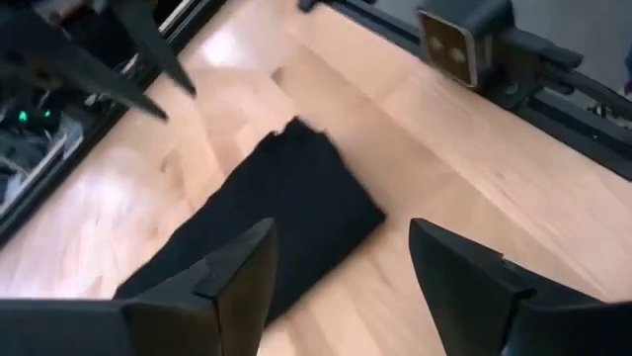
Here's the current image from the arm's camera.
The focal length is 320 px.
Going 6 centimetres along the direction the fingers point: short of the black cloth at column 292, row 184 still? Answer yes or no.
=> Yes.
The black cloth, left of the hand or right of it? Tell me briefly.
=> left
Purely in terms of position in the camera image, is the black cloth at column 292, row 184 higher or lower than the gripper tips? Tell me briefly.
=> The black cloth at column 292, row 184 is higher in the camera image.
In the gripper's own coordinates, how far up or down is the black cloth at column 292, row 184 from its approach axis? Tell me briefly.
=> Move 3.2 centimetres down.
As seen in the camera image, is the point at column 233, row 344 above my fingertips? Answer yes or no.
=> No.
